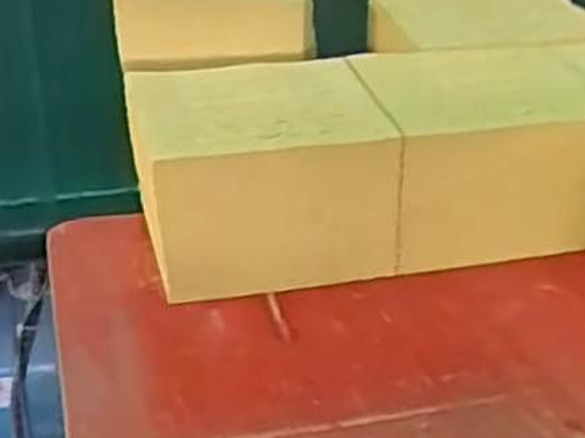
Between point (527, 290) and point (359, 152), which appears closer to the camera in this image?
point (359, 152)

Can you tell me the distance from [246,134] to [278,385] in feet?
0.52

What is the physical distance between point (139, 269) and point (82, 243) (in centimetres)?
5.8

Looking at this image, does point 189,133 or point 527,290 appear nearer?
point 189,133

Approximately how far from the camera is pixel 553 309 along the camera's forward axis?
635mm

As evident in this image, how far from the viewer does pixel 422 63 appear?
0.69 meters

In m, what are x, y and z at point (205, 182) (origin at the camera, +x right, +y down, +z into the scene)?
(-0.054, -0.023, 0.565)

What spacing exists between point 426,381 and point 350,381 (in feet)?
0.16

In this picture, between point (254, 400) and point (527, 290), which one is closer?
point (254, 400)

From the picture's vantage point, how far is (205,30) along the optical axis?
0.75 m

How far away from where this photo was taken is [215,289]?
24.22 inches

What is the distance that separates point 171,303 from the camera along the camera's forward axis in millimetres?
608

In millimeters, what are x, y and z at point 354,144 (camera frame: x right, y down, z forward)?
(40, -48, 582)

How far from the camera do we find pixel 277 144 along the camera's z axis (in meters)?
0.57

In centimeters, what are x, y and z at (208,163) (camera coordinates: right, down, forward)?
(-5.2, -3.4, 55.7)

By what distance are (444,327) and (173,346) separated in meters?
0.18

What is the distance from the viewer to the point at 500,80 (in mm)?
663

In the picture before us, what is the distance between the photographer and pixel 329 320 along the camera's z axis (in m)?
0.60

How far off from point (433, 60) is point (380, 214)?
0.14m

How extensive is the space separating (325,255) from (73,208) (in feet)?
0.69

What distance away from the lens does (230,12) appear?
0.75m
